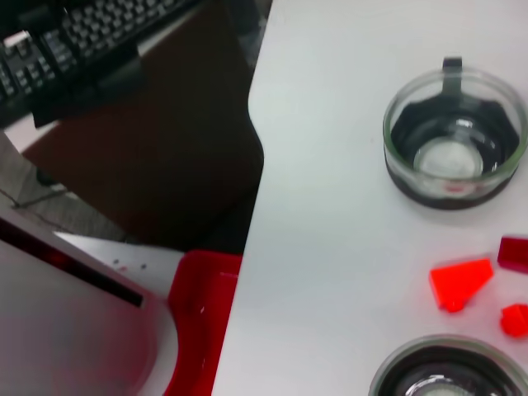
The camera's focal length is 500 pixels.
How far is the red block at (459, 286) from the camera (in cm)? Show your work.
Actual size ≈ 2.9 cm
Edge pixels: (434, 292), (488, 280)
Apparent size = √((488 - 434)² + (292 - 280)²) = 55 px
Distance = focal length · actual size / apparent size = 500 · 2.9 / 55 = 26.4 cm
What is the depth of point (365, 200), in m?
0.317
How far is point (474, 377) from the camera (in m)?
0.252
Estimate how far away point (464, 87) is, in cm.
29.5
